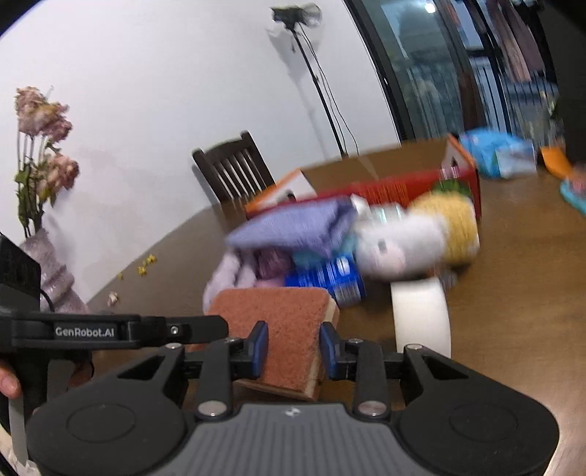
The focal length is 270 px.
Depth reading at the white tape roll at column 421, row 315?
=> Depth: 16.8cm.
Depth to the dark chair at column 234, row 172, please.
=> 115.3cm or so.
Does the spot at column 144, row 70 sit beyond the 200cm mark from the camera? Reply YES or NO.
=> NO
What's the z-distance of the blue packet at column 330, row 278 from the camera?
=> Maybe 25.0cm.
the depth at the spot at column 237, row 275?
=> Roughly 29.7cm.
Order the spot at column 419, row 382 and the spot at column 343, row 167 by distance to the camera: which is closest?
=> The spot at column 419, row 382 is closer to the camera.
